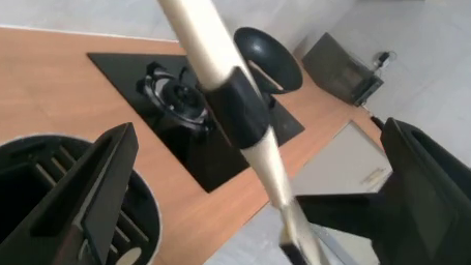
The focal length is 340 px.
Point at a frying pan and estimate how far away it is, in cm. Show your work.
Location: (263, 51)
Opposite edges: (254, 28), (286, 93)
Size in the image = sqrt((286 - 254)^2 + (93 - 28)^2) = 72 px
Real size: about 24.8 cm
Depth = focal length * real size / size in the image = 340 * 24.8 / 72 = 117.1 cm
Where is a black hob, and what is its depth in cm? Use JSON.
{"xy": [152, 79], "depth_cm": 75.2}
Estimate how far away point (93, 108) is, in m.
0.63
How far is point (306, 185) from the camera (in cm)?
206.9
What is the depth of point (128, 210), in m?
0.28
